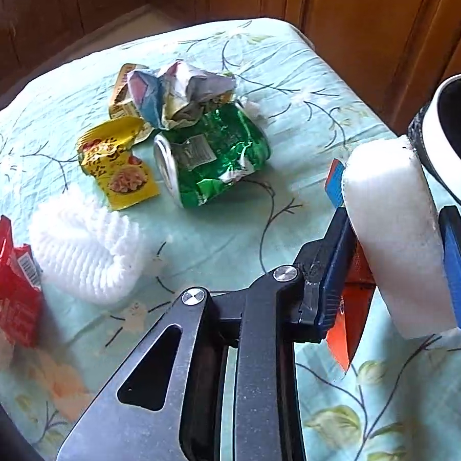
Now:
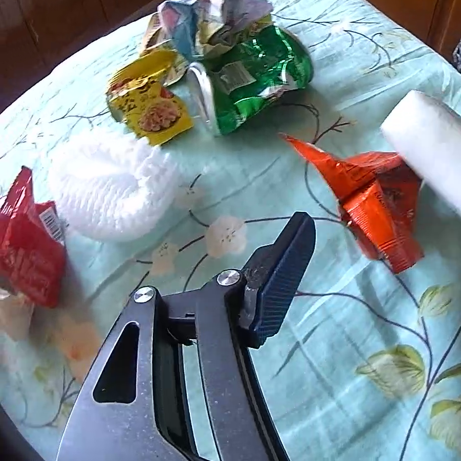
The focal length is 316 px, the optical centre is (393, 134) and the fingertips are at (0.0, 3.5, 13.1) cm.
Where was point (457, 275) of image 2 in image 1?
[390, 354]
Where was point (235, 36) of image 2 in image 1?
[199, 108]
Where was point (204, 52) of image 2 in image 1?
[169, 127]
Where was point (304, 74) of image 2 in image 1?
[261, 158]
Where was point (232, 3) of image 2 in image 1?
[196, 82]
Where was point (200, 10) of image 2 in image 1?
[167, 83]
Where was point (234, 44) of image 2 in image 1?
[197, 118]
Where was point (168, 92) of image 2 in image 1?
[135, 159]
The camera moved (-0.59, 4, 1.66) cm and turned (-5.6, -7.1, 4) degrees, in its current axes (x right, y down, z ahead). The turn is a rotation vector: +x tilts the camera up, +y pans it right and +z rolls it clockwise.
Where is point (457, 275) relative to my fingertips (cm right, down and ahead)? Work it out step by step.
Same point in image 1: (390, 354)
Lens distortion: too large to triangulate
Estimated depth ≈ 14.6 cm
Right of the camera ≈ 3.2 cm
Down from the camera ≈ 7.1 cm
From the fingertips = (right, down, depth) − fingertips = (3.2, 7.1, 14.6) − (0.0, 3.5, 13.1) = (3.2, 3.6, 1.5) cm
Between the fingers? no
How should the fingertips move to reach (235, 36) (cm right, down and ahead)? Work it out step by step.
Same point in image 1: (199, 108)
Lens distortion: too large to triangulate
Estimated depth ≈ 18.9 cm
Right of the camera ≈ -10.8 cm
Down from the camera ≈ -6.7 cm
From the fingertips = (right, down, depth) − fingertips = (-10.8, -6.7, 18.9) − (0.0, 3.5, 13.1) = (-10.8, -10.2, 5.8) cm
Between the fingers? no
